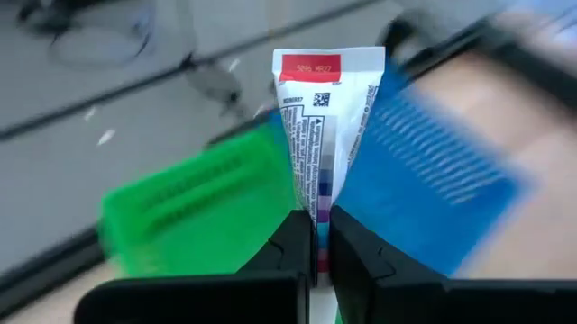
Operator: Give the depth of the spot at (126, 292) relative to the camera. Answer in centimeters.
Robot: The distance between the lens and the spot at (126, 292) is 3.5 centimetres.
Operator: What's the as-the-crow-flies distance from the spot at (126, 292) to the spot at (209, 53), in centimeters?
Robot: A straight line from the spot at (126, 292) to the spot at (209, 53) would be 162.0 centimetres long.
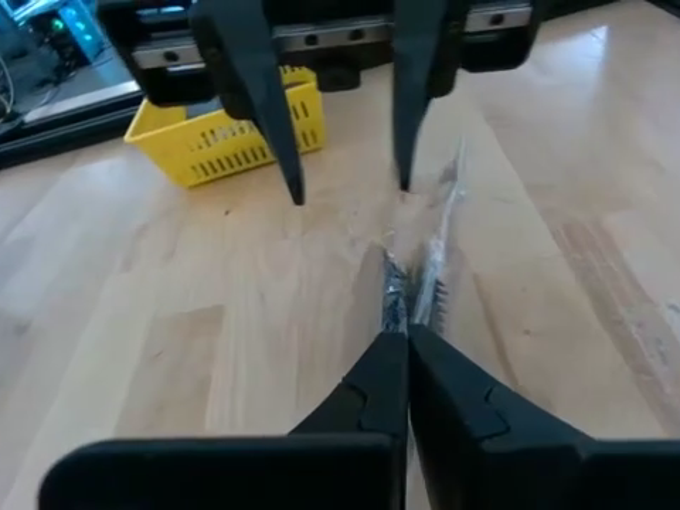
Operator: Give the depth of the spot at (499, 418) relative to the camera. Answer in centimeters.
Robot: The distance between the lens and the spot at (499, 418) is 6.2 centimetres.
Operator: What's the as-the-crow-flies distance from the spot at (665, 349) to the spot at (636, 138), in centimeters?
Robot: A straight line from the spot at (665, 349) to the spot at (636, 138) would be 16.1 centimetres long.
